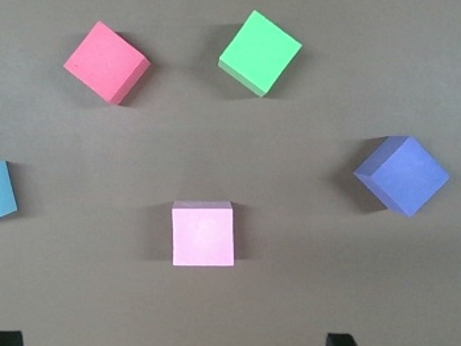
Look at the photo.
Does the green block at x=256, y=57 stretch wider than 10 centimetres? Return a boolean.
false
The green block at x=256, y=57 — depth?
I'd estimate 51.3 centimetres.
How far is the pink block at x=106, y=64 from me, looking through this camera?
I'd say 51.7 centimetres.
